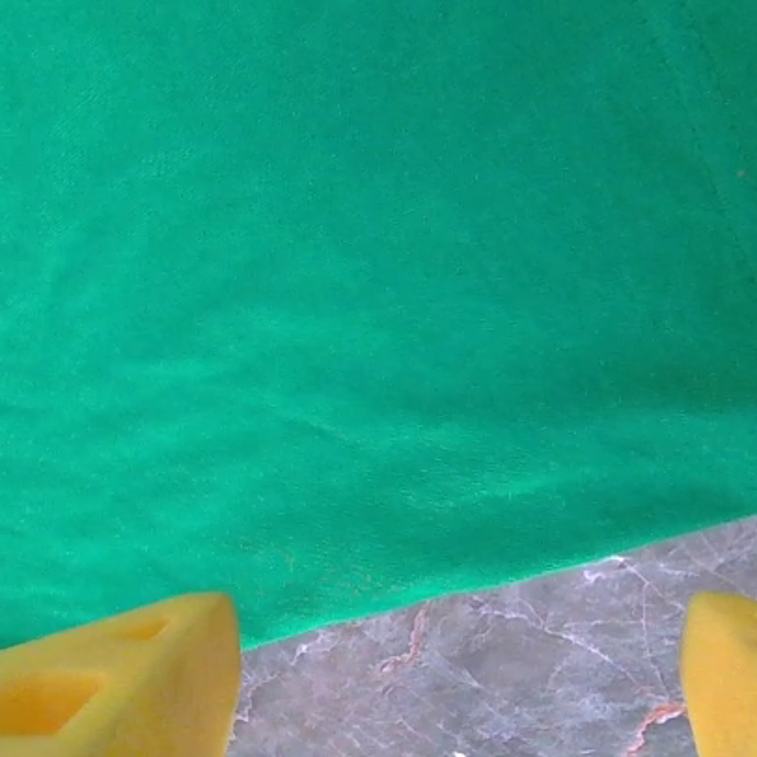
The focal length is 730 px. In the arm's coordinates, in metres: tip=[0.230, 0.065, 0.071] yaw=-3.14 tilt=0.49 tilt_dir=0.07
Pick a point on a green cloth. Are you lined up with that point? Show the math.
Green cloth: at (327, 265)
Where the gripper would land: (597, 418)
Gap right in the picture ≈ -0.057 m
Gap up in the picture ≈ 0.021 m
Picture right, in the arm's axes = (cos(yaw), sin(yaw)) = (cos(-3.14), sin(-3.14)) = (-1.000, -0.002)
Picture up, in the arm's axes = (-sin(yaw), cos(yaw)) = (0.002, -1.000)
Move = gap right × picture right + gap up × picture up = -0.057 × (-1.000, -0.002) + 0.021 × (0.002, -1.000) = (0.057, -0.021) m
New position = tip + move = (0.230, 0.065) + (0.057, -0.021) = (0.287, 0.044) m
Length of the move = √(0.057² + (-0.021)²) = 0.061 m
Lined up (within 0.02 m)? 0.061 ≥ 0.02, so no
